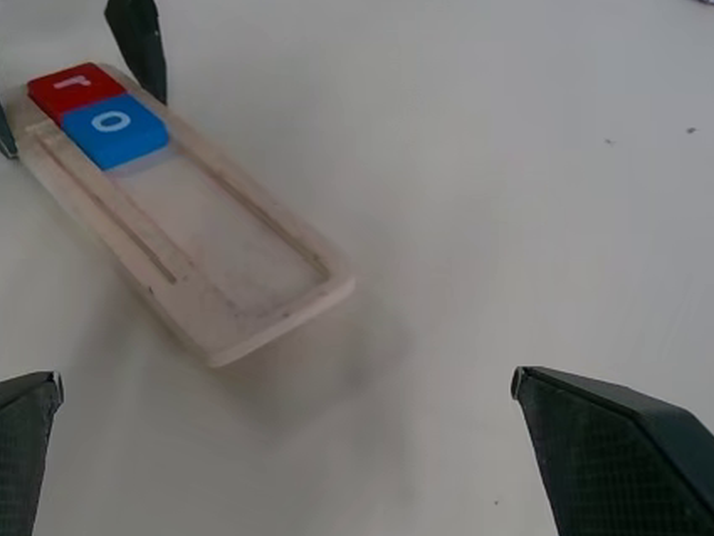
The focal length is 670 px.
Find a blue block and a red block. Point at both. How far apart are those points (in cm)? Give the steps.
Blue block: at (113, 130), depth ~ 26.4 cm
Red block: at (79, 86), depth ~ 28.4 cm
Difference in the image plane ~ 3.1 cm
Depth difference = 28.4 - 26.4 = 2.0 cm
Straight-line distance = sqrt(difference in the image plane**2 + depth difference**2) = sqrt(3.1**2 + 2.0**2) = 3.7 cm
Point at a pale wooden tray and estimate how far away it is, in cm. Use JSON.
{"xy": [232, 271], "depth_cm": 22.2}
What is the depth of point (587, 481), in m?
0.083
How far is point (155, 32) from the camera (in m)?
0.286
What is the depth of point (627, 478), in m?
0.074
